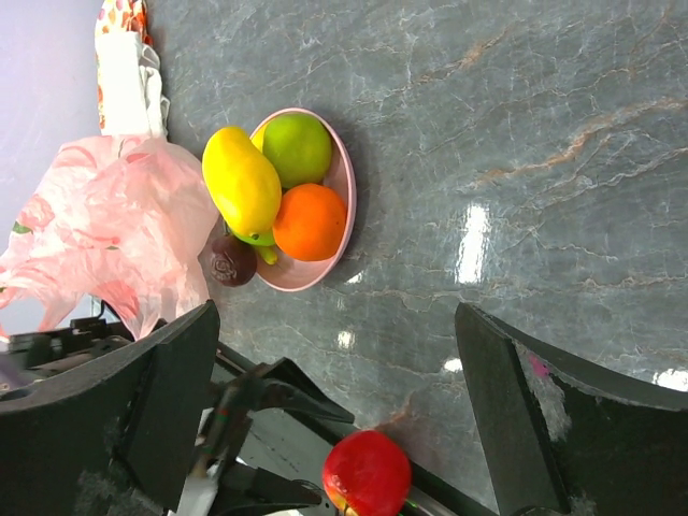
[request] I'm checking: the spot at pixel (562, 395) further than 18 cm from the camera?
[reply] no
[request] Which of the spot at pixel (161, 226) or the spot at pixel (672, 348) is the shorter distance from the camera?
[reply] the spot at pixel (672, 348)
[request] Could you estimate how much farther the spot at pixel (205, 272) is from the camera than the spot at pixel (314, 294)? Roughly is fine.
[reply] 16 cm
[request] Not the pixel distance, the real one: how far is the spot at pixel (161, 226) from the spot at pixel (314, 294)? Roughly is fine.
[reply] 21 cm
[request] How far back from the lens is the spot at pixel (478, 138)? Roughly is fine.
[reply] 34 cm
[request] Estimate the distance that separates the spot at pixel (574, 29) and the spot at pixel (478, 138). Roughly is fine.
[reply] 9 cm
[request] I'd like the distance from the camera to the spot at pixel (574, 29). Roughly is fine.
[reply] 29 cm
